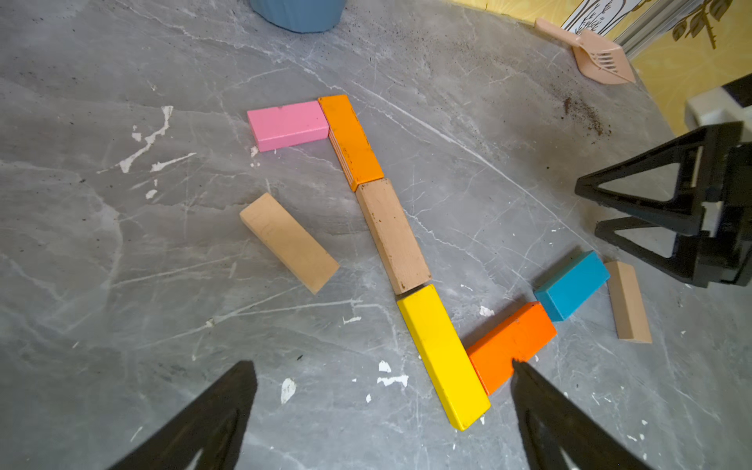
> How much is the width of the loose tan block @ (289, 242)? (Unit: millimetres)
approx. 26 millimetres
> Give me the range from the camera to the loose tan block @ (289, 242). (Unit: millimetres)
approx. 186 millimetres
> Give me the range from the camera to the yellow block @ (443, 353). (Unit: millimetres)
approx. 190 millimetres
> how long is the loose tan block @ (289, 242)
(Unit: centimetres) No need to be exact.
approx. 8 centimetres
